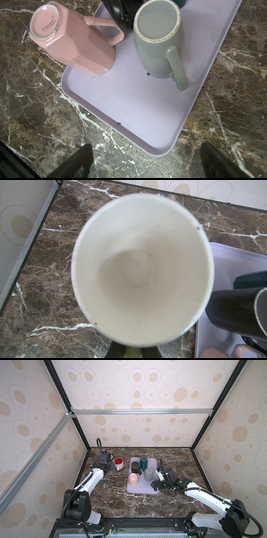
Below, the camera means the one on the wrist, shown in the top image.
is the pink mug @ (71, 42) more right than the gripper fingers
Answer yes or no.
=> No
In the direction the gripper is pointing, how far off is the pink mug @ (71, 42)?
=> 9.5 centimetres
To have my jaws aim straight at the grey mug @ (153, 43), which way in my camera view: up or down?
=> Up
What's the remaining forward stroke to the grey mug @ (153, 43)?
=> 6.5 centimetres
